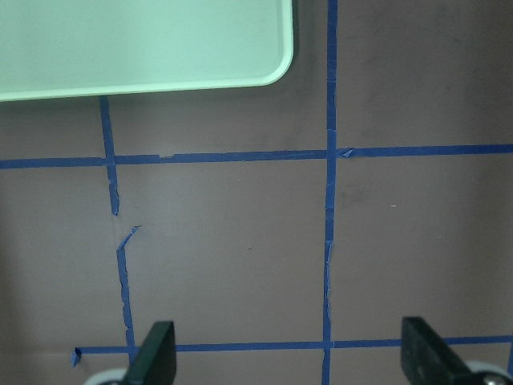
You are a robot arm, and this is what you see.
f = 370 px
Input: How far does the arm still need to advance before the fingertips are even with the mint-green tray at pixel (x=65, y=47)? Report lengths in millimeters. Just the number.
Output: 240
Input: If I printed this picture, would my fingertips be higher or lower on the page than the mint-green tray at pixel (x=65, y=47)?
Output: lower
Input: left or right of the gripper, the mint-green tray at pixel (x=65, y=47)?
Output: left
